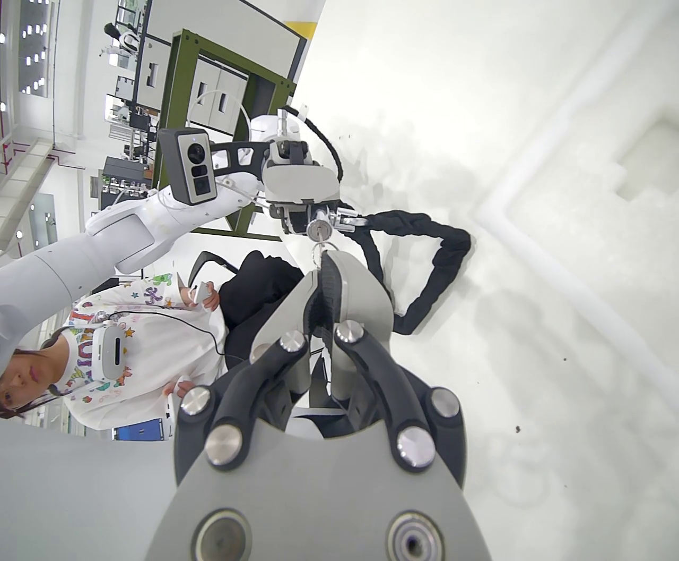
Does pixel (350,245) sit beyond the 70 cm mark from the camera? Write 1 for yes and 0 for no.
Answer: 0
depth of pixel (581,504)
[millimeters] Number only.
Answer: 182
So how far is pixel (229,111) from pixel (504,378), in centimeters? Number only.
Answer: 182.7
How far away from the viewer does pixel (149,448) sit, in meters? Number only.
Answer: 0.312
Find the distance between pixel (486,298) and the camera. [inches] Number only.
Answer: 9.7
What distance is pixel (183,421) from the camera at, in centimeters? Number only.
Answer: 6.5
